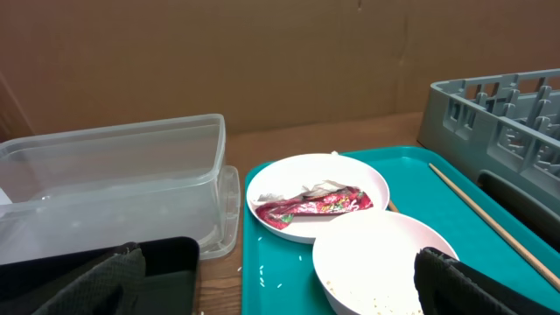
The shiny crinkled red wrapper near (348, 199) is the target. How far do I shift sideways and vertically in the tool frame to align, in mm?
You'd move 82 mm to the right and 126 mm down.
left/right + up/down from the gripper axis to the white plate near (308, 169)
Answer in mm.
The sideways and vertical offset from the gripper's axis to the white plate near (308, 169) is 41 mm to the right and 138 mm down.
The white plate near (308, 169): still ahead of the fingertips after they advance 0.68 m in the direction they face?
no
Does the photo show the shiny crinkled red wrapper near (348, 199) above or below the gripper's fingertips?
In the photo, the shiny crinkled red wrapper near (348, 199) is above the gripper's fingertips.
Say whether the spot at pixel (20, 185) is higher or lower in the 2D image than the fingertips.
The spot at pixel (20, 185) is higher in the 2D image.
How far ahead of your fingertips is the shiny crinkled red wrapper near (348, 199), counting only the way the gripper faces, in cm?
Around 22.0 cm to go.
